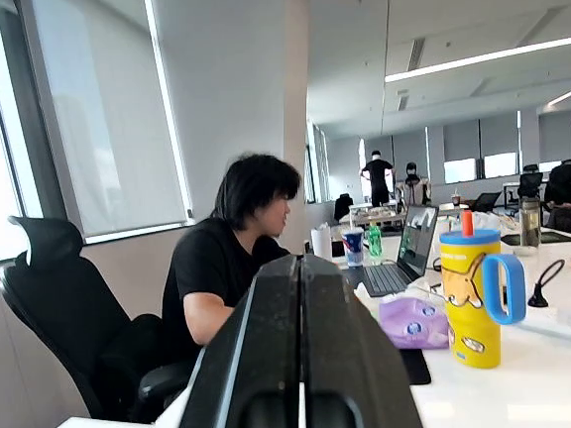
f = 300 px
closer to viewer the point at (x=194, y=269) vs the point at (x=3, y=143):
the point at (x=194, y=269)
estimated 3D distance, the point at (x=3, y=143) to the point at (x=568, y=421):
1.919 metres
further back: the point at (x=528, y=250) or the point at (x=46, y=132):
the point at (x=46, y=132)
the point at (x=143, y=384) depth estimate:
0.676 metres
